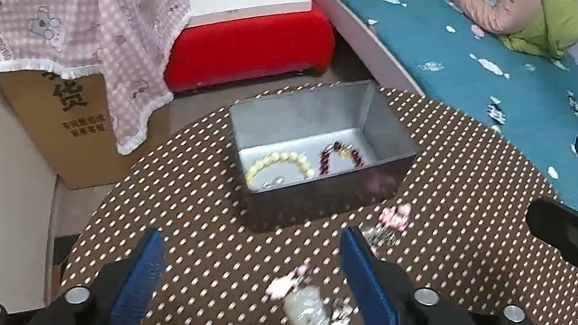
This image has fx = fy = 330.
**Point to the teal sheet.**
column 489, row 71

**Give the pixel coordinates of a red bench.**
column 247, row 44

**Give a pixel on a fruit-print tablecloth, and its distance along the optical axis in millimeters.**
can't see any fruit-print tablecloth

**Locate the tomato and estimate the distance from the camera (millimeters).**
can't see any tomato

